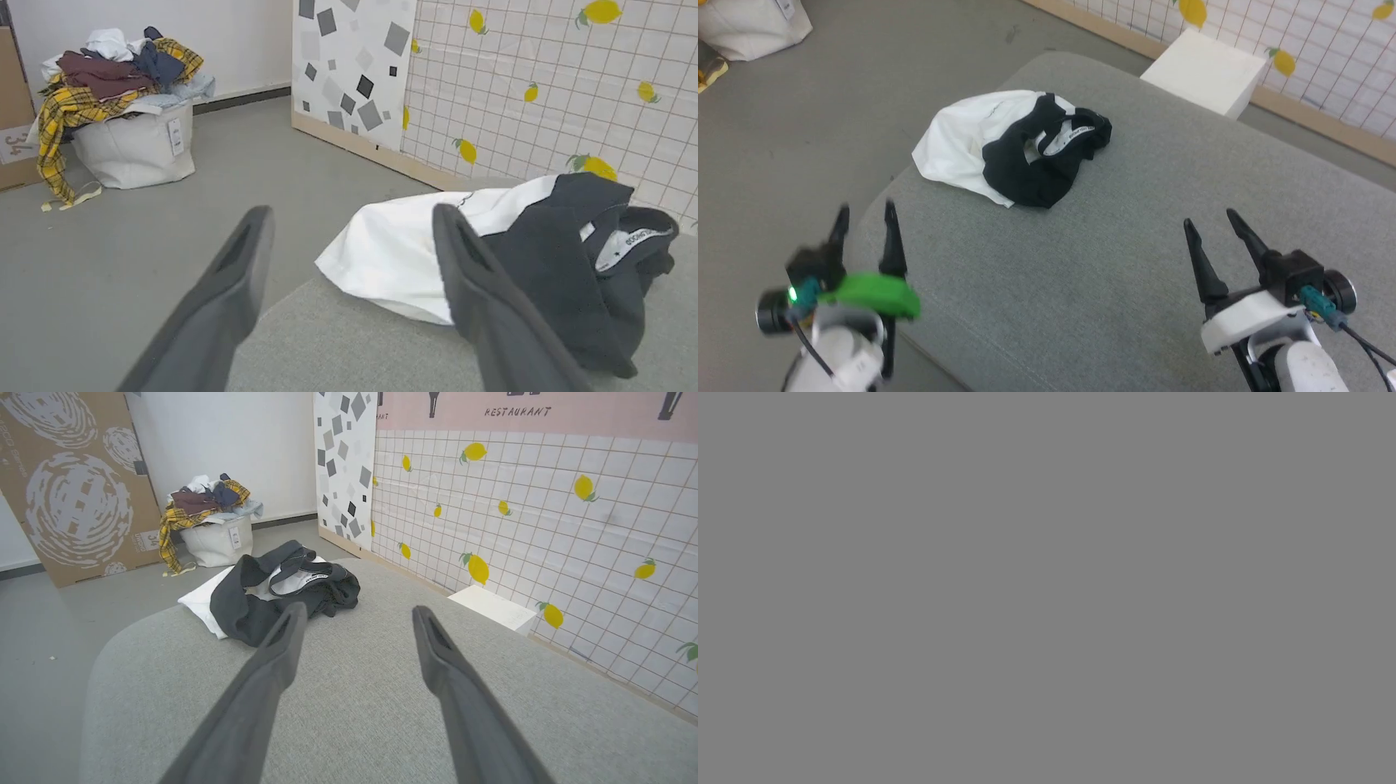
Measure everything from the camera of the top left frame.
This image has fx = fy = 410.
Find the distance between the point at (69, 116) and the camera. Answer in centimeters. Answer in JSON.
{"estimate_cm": 99.4}
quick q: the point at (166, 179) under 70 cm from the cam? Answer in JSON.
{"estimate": false}
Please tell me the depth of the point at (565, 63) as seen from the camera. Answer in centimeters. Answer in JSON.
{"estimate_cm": 93.6}
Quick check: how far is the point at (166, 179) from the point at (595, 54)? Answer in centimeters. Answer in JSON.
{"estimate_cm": 120.0}
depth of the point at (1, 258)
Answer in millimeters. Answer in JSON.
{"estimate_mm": 920}
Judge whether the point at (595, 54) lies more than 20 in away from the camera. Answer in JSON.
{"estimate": true}
